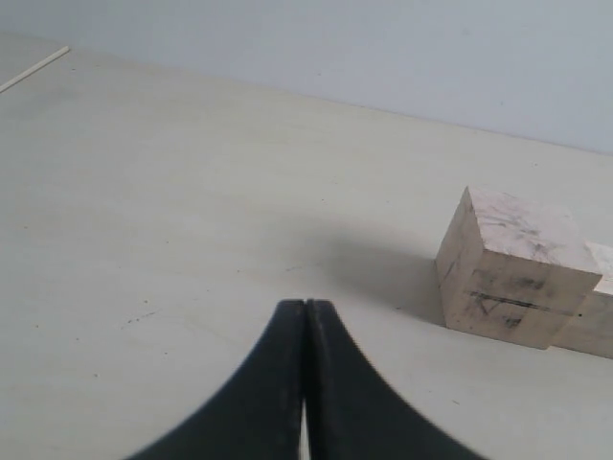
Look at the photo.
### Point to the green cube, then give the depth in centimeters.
I can't spot any green cube.

### Can the camera see the largest cube right now? Answer yes or no.
Yes

